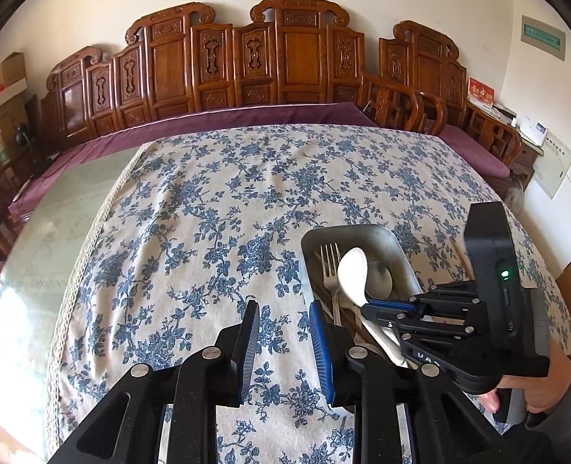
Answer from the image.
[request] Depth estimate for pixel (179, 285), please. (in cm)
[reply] Roughly 28.4 cm from the viewpoint.
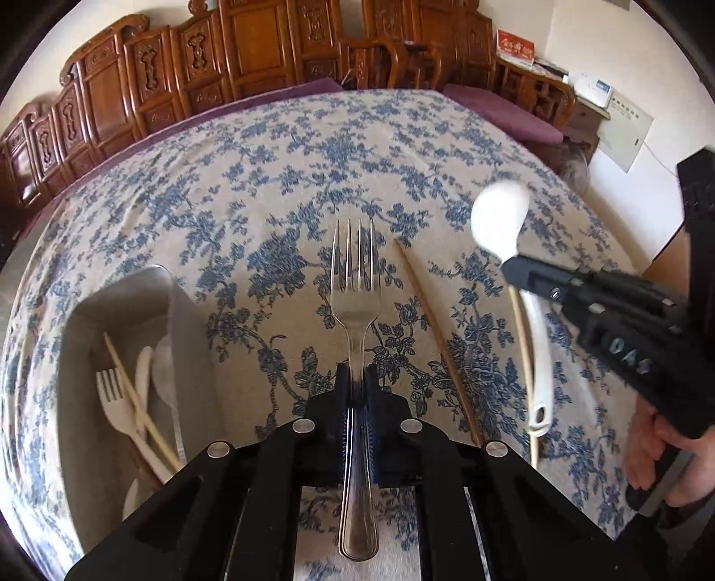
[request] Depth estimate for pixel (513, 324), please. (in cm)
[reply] Roughly 18.4 cm from the viewpoint.
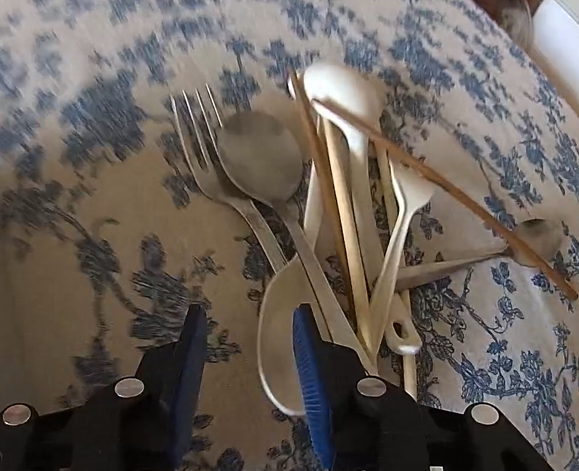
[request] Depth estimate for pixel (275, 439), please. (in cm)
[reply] Roughly 13.3 cm from the viewpoint.
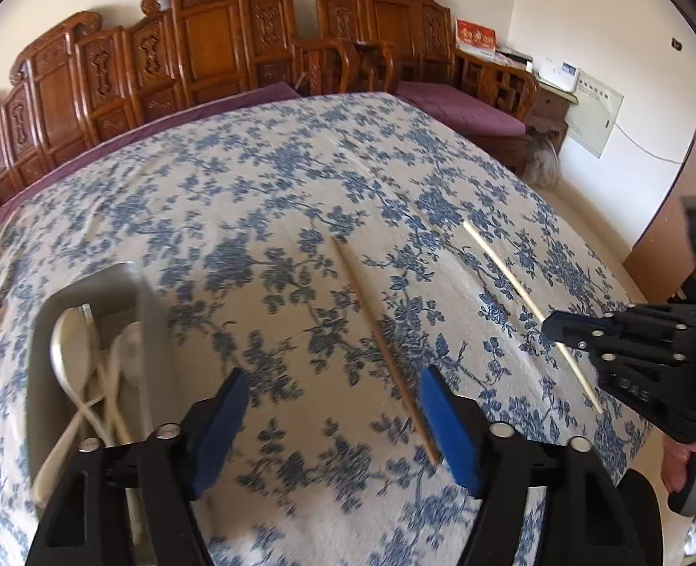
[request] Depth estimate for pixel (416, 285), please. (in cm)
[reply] Roughly 24.7 cm from the viewpoint.
